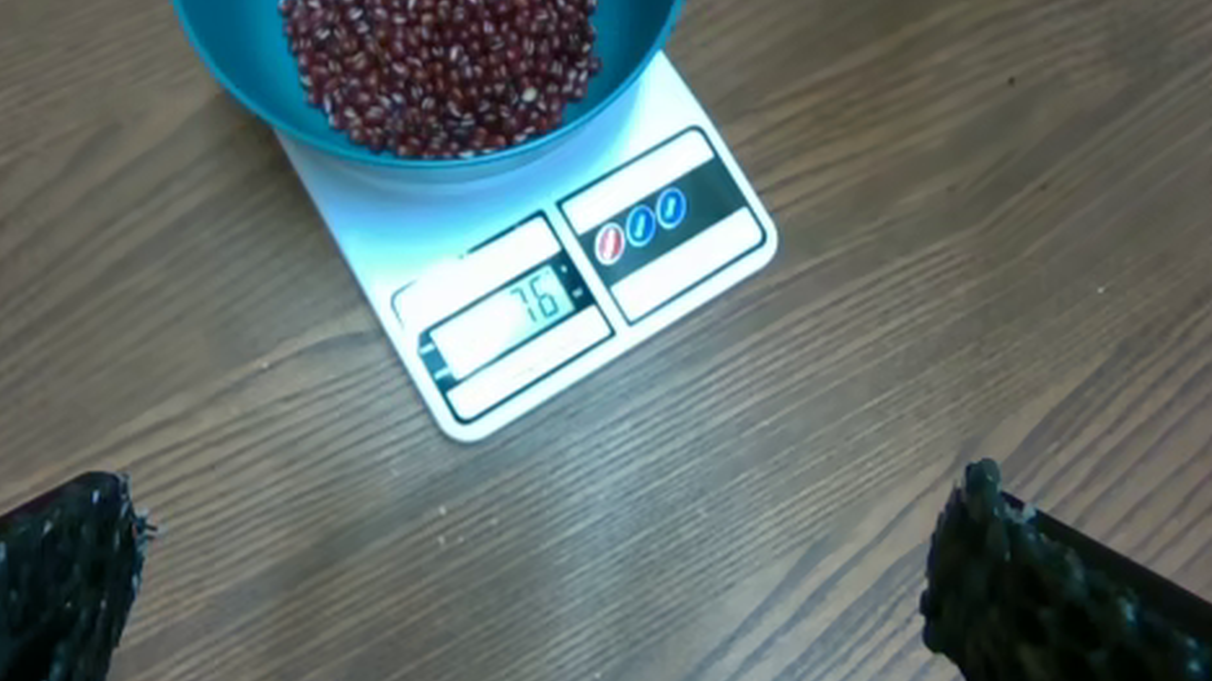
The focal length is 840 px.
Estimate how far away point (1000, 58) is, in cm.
38.2
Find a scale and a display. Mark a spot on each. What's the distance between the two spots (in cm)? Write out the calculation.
Scale: at (532, 265), depth: about 32.2 cm
Display: at (514, 314), depth: about 31.8 cm
Offset across the image: about 2.0 cm
Depth offset = 32.2 - 31.8 = 0.4 cm
Straight-line distance = sqrt(offset across the image^2 + depth offset^2) = sqrt(2.0^2 + 0.4^2) = 2.0 cm
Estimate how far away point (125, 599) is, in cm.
9.5
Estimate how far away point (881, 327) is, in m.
0.343
